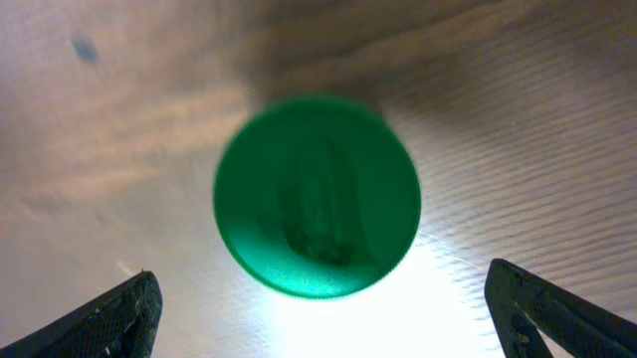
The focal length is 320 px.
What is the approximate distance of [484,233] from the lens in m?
0.176

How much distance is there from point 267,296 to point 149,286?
0.118 m

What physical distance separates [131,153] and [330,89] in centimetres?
12.7

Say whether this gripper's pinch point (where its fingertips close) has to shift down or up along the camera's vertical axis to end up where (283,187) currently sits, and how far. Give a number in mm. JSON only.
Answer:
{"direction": "up", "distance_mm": 32}

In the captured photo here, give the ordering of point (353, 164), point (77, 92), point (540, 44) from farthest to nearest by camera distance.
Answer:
point (77, 92) → point (540, 44) → point (353, 164)

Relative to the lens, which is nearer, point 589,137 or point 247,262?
point 247,262

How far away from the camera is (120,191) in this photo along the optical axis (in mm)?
201

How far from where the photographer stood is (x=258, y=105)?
0.182 m

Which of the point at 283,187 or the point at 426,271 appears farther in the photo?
the point at 426,271

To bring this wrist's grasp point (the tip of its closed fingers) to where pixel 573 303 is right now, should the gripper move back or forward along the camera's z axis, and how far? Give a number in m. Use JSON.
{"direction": "back", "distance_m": 0.028}

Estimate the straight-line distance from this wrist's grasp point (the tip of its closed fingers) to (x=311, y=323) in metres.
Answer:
0.117

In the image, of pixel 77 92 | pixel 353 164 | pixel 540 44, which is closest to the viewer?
pixel 353 164

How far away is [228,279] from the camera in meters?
0.201

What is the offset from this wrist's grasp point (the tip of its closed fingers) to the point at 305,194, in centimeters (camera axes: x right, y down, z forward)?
(-0.3, -2.9, 1.4)

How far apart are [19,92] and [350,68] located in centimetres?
20.6

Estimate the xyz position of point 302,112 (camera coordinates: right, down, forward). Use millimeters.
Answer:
(-4, -21, 105)

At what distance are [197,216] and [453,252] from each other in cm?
15.1

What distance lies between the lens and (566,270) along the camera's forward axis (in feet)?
0.570

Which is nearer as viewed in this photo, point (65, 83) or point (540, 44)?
point (540, 44)

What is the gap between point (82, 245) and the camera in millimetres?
211

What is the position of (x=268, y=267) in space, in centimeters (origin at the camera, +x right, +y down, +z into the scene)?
(-1.7, 3.2, 11.6)

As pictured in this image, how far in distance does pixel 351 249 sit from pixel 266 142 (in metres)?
0.046

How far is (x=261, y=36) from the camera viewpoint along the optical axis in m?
0.176

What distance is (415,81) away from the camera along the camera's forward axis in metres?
0.169

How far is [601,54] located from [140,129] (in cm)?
25.0

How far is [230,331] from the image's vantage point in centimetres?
20.6

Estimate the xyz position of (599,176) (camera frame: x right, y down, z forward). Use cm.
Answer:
(14.6, -0.1, 16.5)
